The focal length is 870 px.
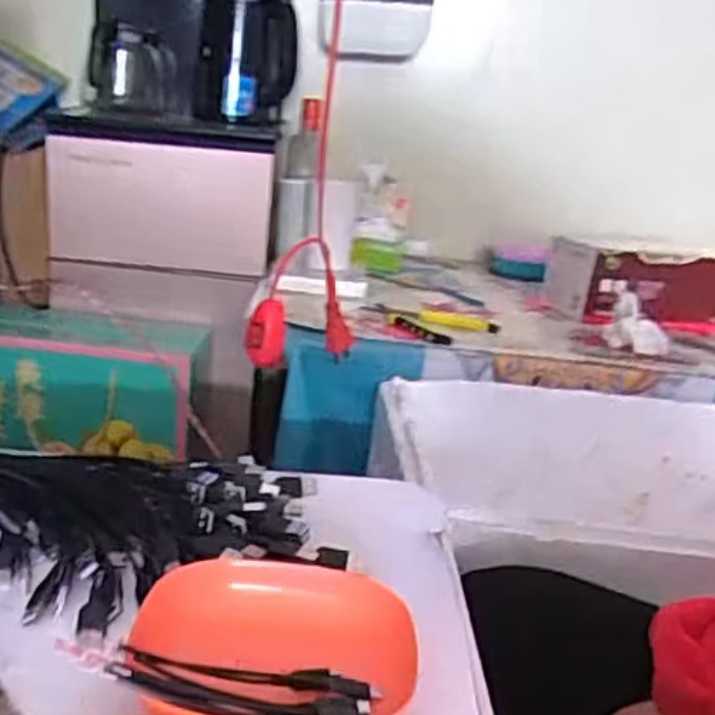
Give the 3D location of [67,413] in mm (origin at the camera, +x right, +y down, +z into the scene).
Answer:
(-383, 72, 1112)

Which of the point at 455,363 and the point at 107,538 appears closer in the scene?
the point at 107,538

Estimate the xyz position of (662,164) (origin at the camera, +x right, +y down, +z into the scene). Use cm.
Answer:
(51.9, -32.0, 166.0)

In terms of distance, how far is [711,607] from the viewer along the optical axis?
19.72 inches

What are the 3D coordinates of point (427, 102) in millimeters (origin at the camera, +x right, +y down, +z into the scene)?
(103, -398, 1500)

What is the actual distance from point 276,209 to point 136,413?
1.318ft

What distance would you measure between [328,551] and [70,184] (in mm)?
870

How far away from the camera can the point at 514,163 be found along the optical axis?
1.634 m

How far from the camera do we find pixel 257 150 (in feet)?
3.927

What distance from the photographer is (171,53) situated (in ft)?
4.513

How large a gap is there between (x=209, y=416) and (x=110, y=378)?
0.736 ft

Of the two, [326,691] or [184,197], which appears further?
[184,197]

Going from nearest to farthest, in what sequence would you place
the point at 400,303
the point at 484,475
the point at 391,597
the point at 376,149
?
the point at 391,597
the point at 484,475
the point at 400,303
the point at 376,149

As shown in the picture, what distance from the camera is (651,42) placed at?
151.2 centimetres

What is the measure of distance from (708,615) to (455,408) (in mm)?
483

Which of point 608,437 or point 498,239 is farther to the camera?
point 498,239

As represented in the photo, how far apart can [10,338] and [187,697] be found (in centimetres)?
81.4

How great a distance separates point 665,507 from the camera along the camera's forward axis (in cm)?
101.4

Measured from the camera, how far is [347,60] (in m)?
1.387

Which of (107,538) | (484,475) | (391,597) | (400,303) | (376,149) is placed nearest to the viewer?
(391,597)

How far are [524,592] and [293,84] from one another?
3.157 feet

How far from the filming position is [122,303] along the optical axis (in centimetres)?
120.2

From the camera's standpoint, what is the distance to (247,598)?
458 mm
